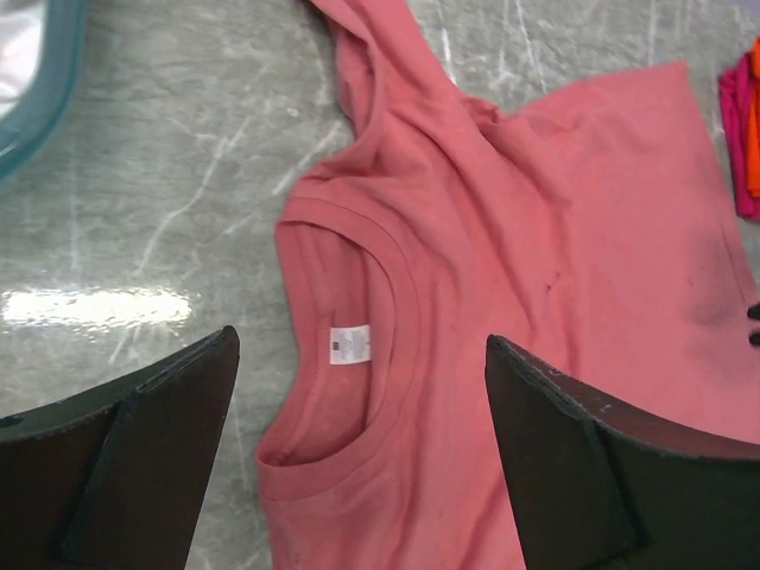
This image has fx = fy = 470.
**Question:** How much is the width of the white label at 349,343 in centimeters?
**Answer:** 2.8 cm

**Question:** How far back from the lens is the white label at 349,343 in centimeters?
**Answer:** 32.8 cm

